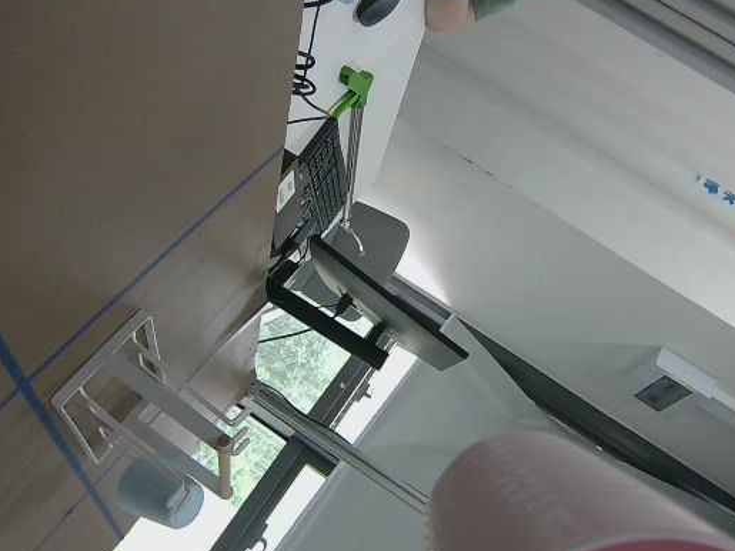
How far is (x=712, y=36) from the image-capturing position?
1.430ft

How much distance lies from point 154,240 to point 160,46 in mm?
232

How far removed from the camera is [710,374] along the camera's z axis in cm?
247.7

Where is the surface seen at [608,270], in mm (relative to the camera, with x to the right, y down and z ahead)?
(875, -18, 2384)

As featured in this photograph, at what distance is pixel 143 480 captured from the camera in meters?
0.78

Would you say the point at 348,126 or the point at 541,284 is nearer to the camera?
the point at 348,126

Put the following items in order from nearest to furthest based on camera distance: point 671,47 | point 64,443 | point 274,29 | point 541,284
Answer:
point 671,47 → point 274,29 → point 64,443 → point 541,284

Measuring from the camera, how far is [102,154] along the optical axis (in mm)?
514

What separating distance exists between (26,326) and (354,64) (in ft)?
2.59

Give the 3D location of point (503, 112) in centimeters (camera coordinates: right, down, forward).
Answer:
(52.1, -62.8, 252.6)

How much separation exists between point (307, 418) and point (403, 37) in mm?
822

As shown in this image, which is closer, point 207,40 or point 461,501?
point 461,501

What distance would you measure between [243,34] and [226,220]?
0.887ft

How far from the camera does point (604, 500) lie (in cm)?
20.3

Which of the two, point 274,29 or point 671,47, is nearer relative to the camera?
point 671,47

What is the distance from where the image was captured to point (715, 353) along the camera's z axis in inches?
93.88

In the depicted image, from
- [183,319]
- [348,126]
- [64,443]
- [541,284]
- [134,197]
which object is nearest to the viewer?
[134,197]

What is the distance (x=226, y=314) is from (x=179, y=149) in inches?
18.04

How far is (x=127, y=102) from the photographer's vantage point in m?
0.50

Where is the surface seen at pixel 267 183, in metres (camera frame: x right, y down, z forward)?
(-0.128, -0.119, 0.857)

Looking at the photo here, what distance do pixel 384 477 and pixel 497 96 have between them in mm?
1664

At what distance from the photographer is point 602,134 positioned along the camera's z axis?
2.41 meters

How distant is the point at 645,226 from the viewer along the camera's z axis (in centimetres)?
239.0
